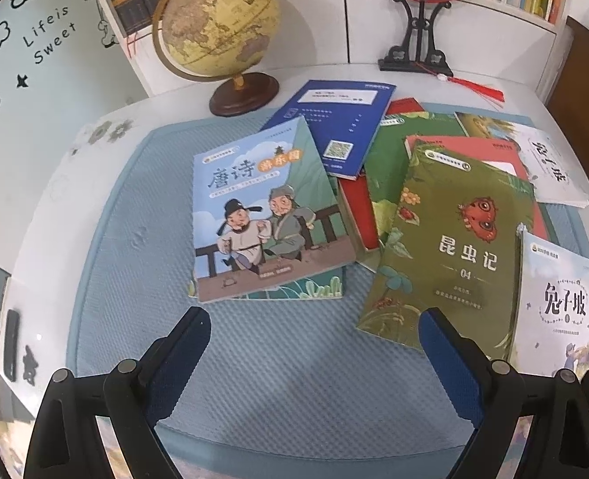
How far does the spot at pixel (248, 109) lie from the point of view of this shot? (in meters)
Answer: 0.418 meters.
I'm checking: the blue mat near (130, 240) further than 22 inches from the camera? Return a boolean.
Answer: False
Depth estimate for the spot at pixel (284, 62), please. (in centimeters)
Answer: 46.9 centimeters.
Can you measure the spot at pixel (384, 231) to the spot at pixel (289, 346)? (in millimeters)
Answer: 139 millimeters.
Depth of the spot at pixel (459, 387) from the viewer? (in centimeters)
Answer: 6.4 centimeters.
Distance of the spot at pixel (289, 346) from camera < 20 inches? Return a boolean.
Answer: True
